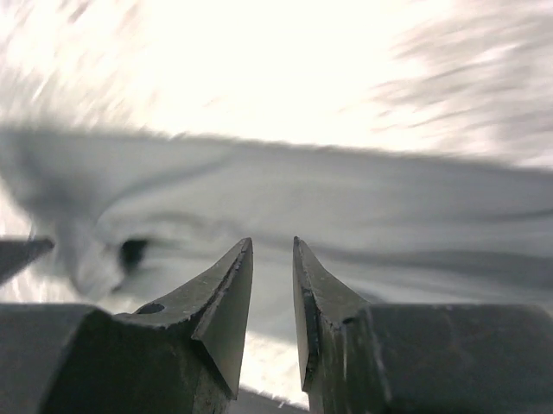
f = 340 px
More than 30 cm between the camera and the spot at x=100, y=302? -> Yep.
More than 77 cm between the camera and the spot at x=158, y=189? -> Nope.
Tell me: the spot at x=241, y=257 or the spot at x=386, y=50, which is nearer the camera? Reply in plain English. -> Should be the spot at x=241, y=257.
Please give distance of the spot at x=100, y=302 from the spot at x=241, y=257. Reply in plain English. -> Roughly 43.8 cm.
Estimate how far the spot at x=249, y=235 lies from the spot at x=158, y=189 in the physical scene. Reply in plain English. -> approx 10.0 cm
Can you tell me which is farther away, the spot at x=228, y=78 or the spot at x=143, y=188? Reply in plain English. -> The spot at x=143, y=188 sits farther back.
